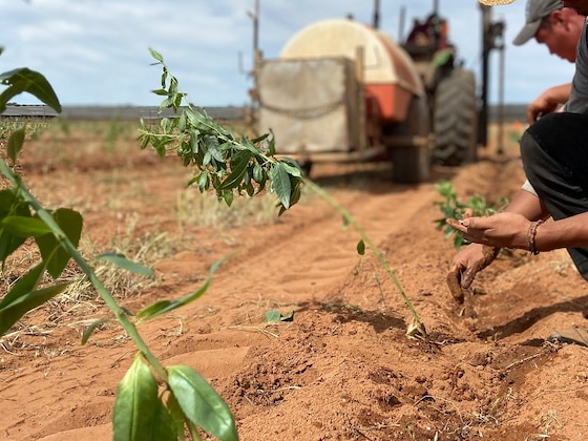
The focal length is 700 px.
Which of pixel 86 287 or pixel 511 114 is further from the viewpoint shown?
pixel 511 114

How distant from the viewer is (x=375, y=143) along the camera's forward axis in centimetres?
727

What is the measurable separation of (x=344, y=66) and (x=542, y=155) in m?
4.15

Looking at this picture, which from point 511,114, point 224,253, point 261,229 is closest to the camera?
point 224,253

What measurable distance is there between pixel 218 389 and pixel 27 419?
0.48 meters

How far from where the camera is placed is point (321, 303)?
2.62 metres

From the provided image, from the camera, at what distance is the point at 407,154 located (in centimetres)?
754

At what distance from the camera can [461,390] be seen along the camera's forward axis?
1.90m

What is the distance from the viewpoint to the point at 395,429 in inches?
65.5

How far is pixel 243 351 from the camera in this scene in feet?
7.06

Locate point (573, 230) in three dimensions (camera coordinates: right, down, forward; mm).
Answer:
(742, 27, 1811)

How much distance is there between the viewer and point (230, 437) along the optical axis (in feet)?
3.32

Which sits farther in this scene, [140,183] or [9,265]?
[140,183]

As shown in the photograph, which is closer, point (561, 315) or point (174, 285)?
point (561, 315)

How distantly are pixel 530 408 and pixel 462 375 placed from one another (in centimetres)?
26

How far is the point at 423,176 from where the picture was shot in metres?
7.70

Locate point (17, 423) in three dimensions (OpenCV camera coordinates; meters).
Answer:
(-0.69, 0.51, 1.84)

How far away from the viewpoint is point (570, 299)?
271 centimetres

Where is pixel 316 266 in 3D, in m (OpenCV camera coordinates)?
(0.12, 0.23, 3.54)

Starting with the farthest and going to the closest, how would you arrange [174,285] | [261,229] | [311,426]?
[261,229] → [174,285] → [311,426]

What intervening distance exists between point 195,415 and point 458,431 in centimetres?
90

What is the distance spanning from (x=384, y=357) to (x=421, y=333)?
270 millimetres

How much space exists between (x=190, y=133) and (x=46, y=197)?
11.1ft
